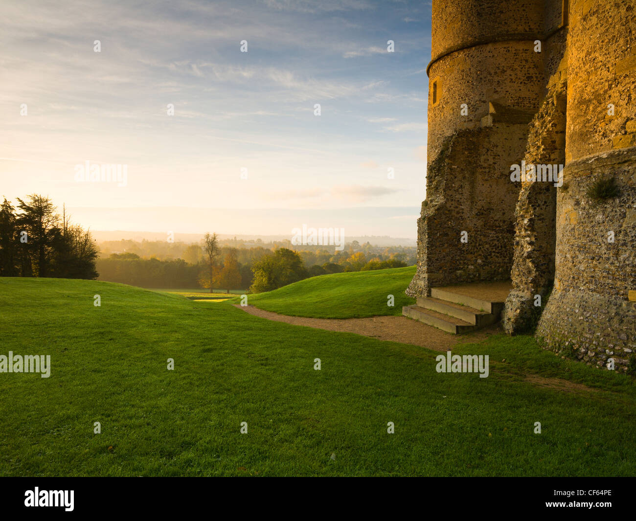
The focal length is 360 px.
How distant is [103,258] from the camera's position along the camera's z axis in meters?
74.2

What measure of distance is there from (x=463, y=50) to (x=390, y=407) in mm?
17786

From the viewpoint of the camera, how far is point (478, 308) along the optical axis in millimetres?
13164

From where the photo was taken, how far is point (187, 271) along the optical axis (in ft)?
237

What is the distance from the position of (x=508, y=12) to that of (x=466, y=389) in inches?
686

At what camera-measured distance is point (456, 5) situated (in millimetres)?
17531

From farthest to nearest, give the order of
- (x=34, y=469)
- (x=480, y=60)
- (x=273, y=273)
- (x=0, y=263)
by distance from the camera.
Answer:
(x=273, y=273) > (x=0, y=263) > (x=480, y=60) > (x=34, y=469)

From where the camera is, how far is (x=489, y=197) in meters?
16.8

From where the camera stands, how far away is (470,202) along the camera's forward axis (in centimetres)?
1697

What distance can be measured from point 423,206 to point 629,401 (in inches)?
521

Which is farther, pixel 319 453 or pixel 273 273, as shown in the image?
pixel 273 273

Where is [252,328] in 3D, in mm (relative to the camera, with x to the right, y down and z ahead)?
(-2381, 2479, 13055)

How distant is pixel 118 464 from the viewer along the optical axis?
4.46 m

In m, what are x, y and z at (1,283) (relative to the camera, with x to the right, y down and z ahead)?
(-15.87, 1.13, 17.94)

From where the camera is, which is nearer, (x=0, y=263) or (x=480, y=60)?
(x=480, y=60)

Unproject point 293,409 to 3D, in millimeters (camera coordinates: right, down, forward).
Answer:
(-416, 2554, 6148)

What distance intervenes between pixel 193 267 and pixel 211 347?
67.1 meters

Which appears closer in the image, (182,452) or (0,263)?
(182,452)

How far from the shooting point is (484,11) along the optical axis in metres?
16.6

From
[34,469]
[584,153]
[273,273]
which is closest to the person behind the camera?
[34,469]

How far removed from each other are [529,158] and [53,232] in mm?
38497

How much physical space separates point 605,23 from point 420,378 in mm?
9751

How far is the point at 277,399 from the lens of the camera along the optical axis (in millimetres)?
6512
